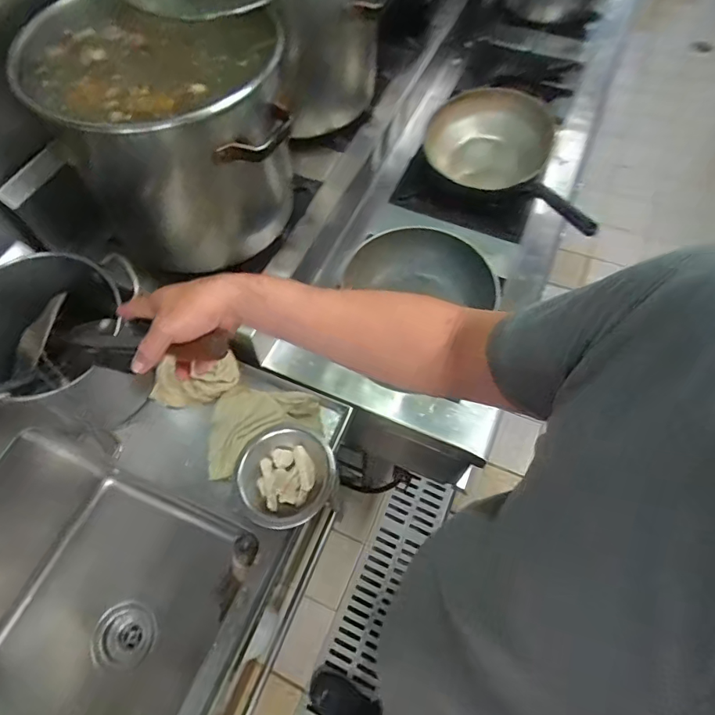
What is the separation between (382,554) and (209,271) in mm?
1143

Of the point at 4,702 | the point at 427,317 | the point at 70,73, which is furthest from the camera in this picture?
the point at 4,702

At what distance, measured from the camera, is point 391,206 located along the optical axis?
1110 millimetres

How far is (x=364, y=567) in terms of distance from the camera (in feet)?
5.130

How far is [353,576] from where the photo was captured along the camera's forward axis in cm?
155.1

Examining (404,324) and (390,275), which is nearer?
(404,324)

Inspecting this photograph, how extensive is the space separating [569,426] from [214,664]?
65.3cm

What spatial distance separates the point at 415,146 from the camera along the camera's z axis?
125.1 cm

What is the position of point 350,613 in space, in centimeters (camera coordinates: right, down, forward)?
(-2.1, 80.9, 150.6)

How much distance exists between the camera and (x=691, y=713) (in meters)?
0.192

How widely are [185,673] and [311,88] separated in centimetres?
128.6

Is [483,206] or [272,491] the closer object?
[272,491]

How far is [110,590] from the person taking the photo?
1079 mm

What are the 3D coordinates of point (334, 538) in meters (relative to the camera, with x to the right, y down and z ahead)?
(-0.077, 0.604, 1.587)

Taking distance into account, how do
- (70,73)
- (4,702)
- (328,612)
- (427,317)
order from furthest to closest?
1. (328,612)
2. (4,702)
3. (70,73)
4. (427,317)

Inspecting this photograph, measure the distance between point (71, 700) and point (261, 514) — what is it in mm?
743

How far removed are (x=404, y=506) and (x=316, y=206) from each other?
1090 mm

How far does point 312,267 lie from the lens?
1035 millimetres

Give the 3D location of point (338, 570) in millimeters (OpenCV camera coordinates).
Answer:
(-63, 694, 1552)

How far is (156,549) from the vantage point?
1.133 m

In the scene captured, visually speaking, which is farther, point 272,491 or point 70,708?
point 70,708

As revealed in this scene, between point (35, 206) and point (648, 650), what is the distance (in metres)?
1.032

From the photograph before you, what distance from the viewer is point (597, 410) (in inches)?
11.18
